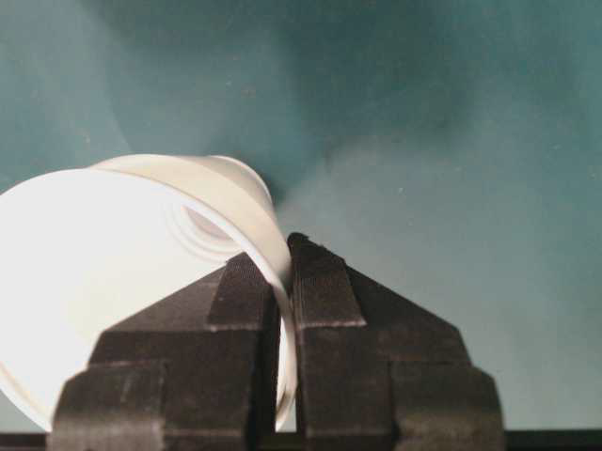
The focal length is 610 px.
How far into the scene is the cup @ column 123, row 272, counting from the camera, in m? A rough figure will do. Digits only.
0.16
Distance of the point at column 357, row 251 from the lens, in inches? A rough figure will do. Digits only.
8
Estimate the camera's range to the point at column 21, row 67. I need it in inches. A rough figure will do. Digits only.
7
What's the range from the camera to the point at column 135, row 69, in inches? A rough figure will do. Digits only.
7
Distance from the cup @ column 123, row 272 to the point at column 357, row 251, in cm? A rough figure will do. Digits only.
8
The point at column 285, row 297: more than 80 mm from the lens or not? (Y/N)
Y
